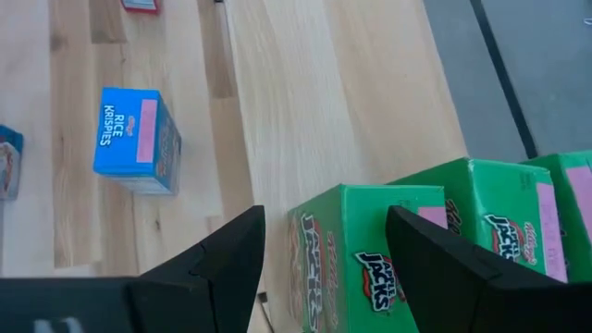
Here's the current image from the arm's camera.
Estimate the left/right move needed to align the gripper with the green cereal box at pixel column 568, row 166. Reply in plain English.
The TCP must translate sideways to align with the green cereal box at pixel column 568, row 166, by 111 mm right.
How much does the wrist need to advance for the fingertips to be even with the green cereal box at pixel column 568, row 166? Reply in plain English.
Looking down the gripper's axis, the fingertips are behind the green cereal box at pixel column 568, row 166 by 30 mm.
how far left-right is the blue cereal box at pixel column 139, row 138 relative to the hand
Reply in plain English.
With respect to the gripper tips, the lateral displacement of the blue cereal box at pixel column 139, row 138 is 139 mm left.
find the forward offset of the blue cereal box at pixel column 139, row 138 from the fingertips along the gripper's axis
Reply in plain English.
The axial distance from the jaws to the blue cereal box at pixel column 139, row 138 is 134 mm.
